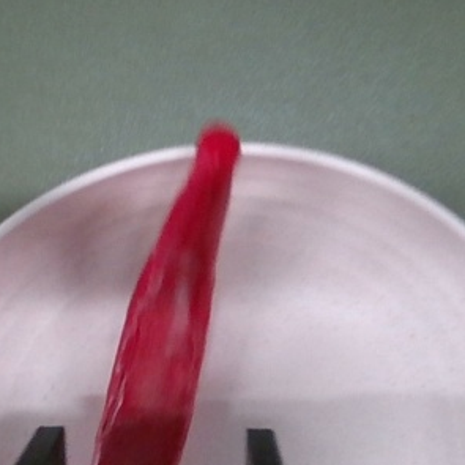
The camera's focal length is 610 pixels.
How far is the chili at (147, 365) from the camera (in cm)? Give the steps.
Actual span ≈ 2.4 cm
Endpoints: (116, 357), (198, 379)
Span in the image = √((198 - 116)² + (379 - 357)²) = 85 px
Depth = focal length · actual span / span in the image = 610 · 2.4 / 85 = 17.2 cm
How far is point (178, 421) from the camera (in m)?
0.170
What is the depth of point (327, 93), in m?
0.187
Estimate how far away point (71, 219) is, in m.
0.173
